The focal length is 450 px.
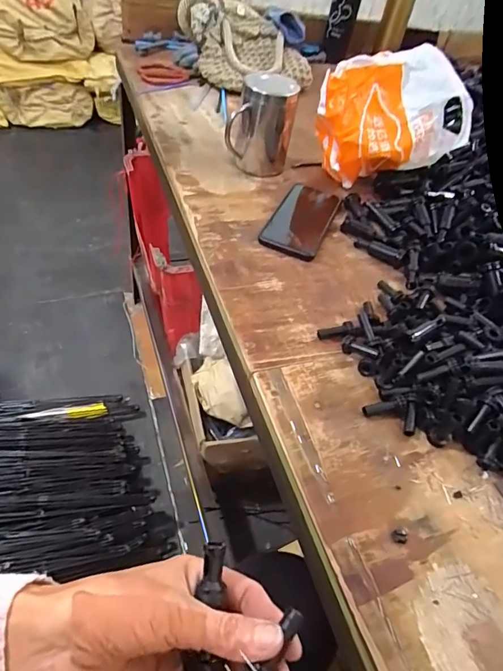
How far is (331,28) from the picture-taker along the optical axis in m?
0.99

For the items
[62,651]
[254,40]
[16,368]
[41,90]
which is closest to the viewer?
[62,651]

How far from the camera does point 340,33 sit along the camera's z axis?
1010 millimetres

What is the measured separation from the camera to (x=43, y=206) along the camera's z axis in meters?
1.75

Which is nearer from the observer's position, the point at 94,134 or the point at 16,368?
the point at 16,368

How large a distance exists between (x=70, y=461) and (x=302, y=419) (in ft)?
2.55

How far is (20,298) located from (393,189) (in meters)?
1.16

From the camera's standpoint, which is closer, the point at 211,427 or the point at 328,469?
the point at 328,469

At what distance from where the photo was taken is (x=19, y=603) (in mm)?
232

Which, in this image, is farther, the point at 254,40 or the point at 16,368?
the point at 16,368

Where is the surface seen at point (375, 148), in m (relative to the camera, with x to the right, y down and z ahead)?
(0.165, -0.248, 0.597)

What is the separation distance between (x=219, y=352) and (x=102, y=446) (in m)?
0.42

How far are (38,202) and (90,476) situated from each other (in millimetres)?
1246

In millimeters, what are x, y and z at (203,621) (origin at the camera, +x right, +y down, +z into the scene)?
(-25, 149, 233)

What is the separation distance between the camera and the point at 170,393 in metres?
1.08

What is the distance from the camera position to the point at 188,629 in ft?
0.76

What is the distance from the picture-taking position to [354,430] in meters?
0.40

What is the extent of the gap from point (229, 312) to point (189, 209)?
0.19m

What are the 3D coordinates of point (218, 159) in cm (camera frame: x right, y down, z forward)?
(-4.9, -26.5, 67.7)

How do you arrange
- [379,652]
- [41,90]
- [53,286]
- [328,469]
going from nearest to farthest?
[379,652] < [328,469] < [53,286] < [41,90]

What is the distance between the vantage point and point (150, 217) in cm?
115.1

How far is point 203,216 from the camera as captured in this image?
22.80 inches

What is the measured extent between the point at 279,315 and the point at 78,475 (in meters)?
0.71
